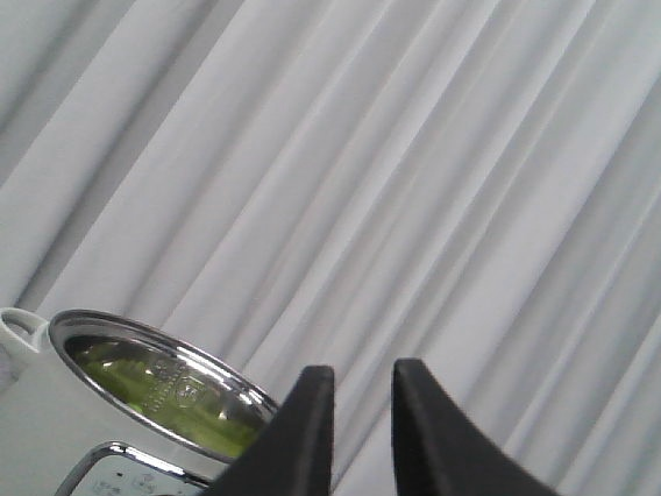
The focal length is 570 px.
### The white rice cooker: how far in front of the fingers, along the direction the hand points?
205 millimeters.

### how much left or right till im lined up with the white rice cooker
Looks like 147 millimeters left.

